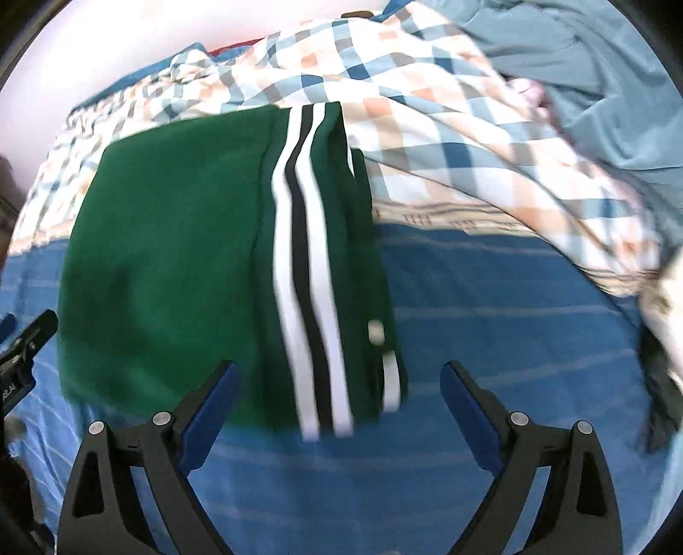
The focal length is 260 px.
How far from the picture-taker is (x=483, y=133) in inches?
11.53

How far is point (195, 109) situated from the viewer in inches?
16.54

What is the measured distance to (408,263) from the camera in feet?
0.998

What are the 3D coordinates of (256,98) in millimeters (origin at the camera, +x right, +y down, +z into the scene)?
(-170, -389, 413)

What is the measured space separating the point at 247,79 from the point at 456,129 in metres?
0.460

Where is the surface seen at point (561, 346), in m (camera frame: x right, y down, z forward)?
(0.301, 0.077, 0.258)

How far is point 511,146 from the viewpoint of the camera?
29.5cm

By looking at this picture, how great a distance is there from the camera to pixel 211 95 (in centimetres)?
41.8

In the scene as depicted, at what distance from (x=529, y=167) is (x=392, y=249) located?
0.872 ft

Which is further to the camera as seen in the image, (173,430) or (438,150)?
(438,150)

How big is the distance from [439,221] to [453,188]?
5.1cm

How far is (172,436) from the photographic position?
2.52 inches

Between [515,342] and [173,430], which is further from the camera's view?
[515,342]

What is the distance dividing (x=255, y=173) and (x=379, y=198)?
15.8 cm

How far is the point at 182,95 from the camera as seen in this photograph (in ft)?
1.420

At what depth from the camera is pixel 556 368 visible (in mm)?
249

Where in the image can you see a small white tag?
[376,331]

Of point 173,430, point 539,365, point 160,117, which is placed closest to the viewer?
point 173,430
